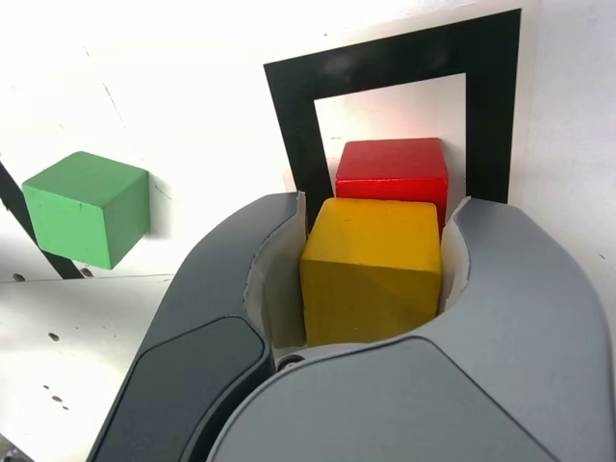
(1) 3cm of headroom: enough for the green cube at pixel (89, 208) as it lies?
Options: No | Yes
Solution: No
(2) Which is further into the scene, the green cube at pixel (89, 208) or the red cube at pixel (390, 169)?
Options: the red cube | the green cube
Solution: the green cube
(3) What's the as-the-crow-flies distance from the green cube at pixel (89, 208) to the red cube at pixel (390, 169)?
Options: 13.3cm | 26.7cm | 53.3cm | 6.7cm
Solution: 13.3cm
